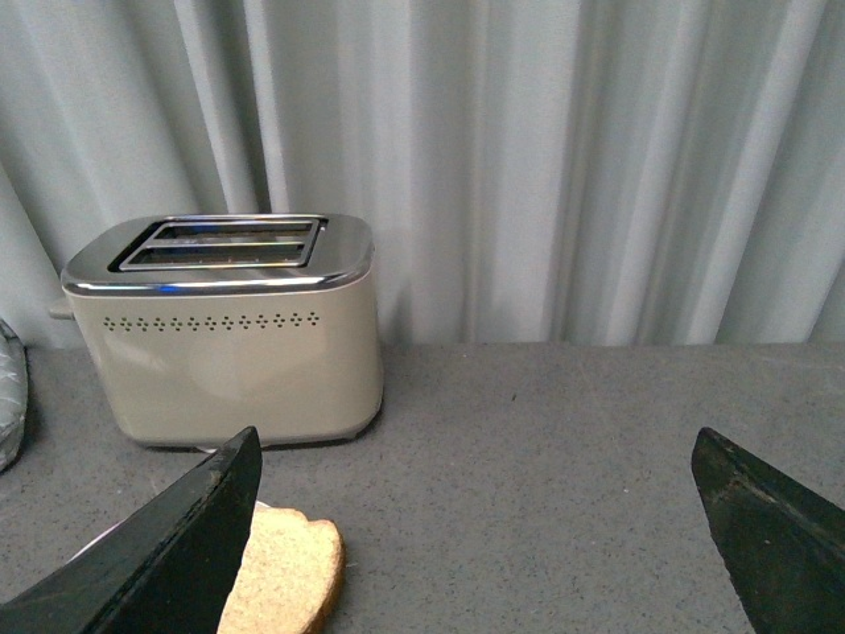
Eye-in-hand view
> To approach the toaster from its side facing toward the gripper, should you come in from the right or left, in the camera's view?
a. left
b. right
b
> Which direction in the picture, left or right, would the toaster travel if it were pushed directly away from the gripper?
a. left
b. right
a
